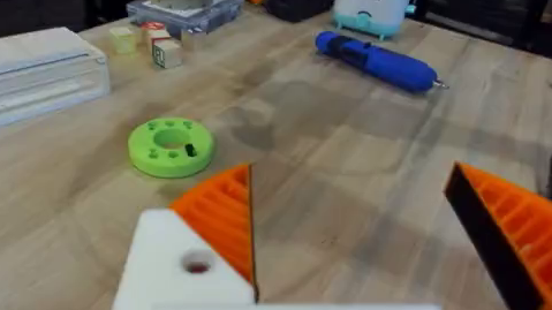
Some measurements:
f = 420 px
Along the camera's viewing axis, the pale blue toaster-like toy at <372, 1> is 31 inches out.
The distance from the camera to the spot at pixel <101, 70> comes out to 20 inches.
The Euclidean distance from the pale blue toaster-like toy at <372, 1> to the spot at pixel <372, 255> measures 22 inches.
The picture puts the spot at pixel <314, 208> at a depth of 16 inches.
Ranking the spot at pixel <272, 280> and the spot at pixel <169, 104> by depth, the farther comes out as the spot at pixel <169, 104>.
